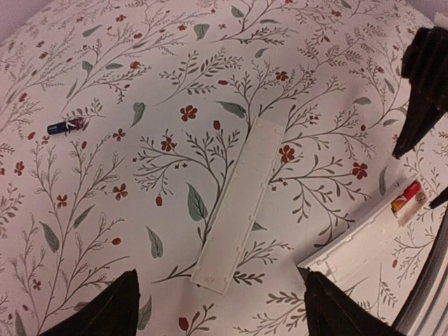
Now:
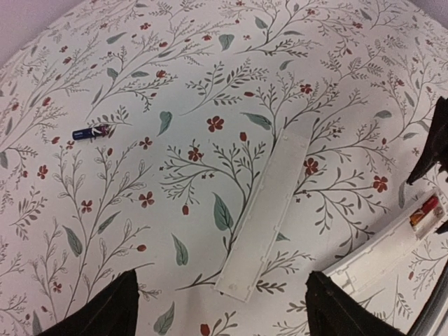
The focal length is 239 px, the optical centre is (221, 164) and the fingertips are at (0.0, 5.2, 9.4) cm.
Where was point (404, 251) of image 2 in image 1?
[387, 239]
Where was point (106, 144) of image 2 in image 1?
[80, 137]
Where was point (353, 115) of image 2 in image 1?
[331, 102]
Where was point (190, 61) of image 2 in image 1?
[164, 51]
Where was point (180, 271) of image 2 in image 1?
[156, 263]
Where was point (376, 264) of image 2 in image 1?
[358, 253]
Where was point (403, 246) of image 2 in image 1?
[385, 233]
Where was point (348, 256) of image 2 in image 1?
[328, 245]
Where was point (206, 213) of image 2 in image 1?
[179, 204]
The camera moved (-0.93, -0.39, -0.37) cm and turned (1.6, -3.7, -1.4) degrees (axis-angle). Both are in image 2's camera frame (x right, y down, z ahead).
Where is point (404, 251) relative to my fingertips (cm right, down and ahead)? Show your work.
Match in image 1: (387, 239)
Lens distortion: too large to triangulate
Estimated depth ~ 14.6 cm
Right of the camera ~ 14.9 cm
Down from the camera ~ 7.1 cm
From the fingertips = (right, down, depth) - fingertips = (14.9, 7.1, 14.6) - (0.0, 5.2, 9.4) = (14.9, 1.9, 5.2) cm
Between the fingers? no
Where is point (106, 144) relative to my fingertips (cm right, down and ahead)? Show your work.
Match in image 1: (80, 137)
Lens distortion: too large to triangulate
Estimated depth ~ 22.0 cm
Right of the camera ~ -11.6 cm
Down from the camera ~ -2.1 cm
From the fingertips = (right, down, depth) - fingertips = (-11.6, -2.1, 22.0) - (0.0, 5.2, 9.4) = (-11.6, -7.3, 12.6) cm
Between the fingers? no
